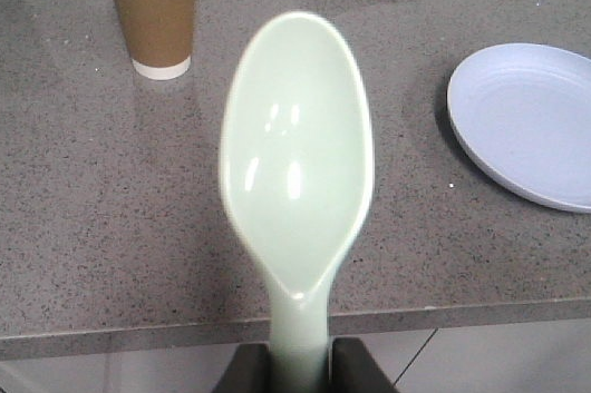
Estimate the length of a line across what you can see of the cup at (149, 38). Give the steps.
Actual size ≈ 6.1 cm
Endpoints: (125, 38), (191, 38)
Size in pixels = 191 − 125 = 66 px
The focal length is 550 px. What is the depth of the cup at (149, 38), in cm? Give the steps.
Distance = focal length × actual size / size in pixels = 550 × 6.1 / 66 = 50.8 cm
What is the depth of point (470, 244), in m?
0.484
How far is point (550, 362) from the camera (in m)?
0.624
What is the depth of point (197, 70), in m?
0.570
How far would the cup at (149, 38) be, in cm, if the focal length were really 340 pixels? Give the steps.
Distance = focal length × actual size / size in pixels = 340 × 6.1 / 66 = 31.4 cm
